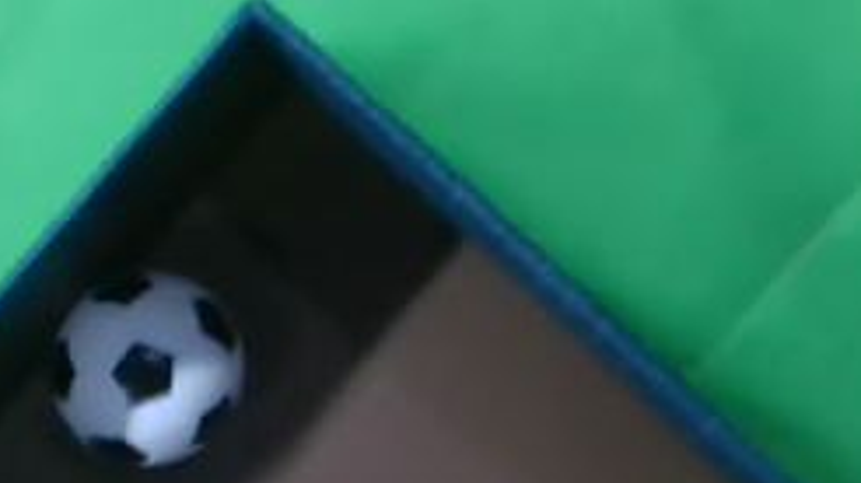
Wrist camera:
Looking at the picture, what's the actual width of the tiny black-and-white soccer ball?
Approximately 33 mm.
